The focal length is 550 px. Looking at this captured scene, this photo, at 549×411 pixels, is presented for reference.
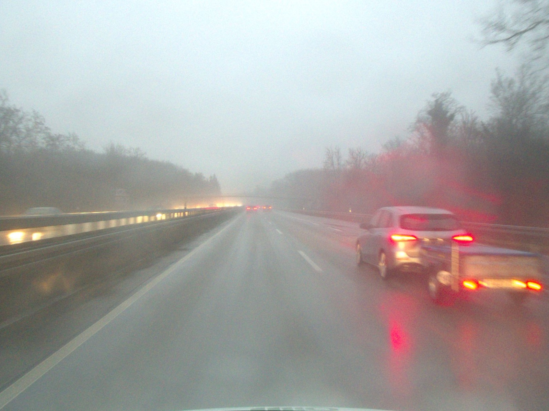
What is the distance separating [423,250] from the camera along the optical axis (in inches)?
398

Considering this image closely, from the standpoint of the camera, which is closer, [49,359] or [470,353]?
[49,359]

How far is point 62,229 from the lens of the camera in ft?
38.4

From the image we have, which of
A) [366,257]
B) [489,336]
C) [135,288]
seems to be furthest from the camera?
[366,257]

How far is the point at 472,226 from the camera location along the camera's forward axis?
1014 centimetres

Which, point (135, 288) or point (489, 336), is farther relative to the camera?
point (135, 288)

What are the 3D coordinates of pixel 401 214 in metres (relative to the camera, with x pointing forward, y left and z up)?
(10.41, -2.38, -0.16)

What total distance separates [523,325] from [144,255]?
10.4 metres

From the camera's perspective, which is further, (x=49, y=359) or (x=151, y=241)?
(x=151, y=241)

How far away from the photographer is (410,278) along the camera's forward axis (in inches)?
403

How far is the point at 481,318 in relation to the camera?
283 inches

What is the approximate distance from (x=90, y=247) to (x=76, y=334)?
19.0 ft

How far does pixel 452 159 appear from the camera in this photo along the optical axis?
10200 mm

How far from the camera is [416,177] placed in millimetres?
10188

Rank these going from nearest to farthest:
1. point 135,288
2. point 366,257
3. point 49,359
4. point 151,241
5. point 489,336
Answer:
point 49,359
point 489,336
point 135,288
point 366,257
point 151,241

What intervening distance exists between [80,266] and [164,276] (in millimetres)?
1770

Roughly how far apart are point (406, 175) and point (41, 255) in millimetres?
6625

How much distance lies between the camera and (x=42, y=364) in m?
5.25

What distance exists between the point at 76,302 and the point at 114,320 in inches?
67.7

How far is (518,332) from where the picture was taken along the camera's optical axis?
7042mm

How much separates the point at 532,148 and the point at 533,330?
7.24 ft

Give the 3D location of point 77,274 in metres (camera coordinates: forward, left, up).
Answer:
(9.92, 3.55, -1.18)

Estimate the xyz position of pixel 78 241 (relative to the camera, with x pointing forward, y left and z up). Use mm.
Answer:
(12647, 4500, -790)
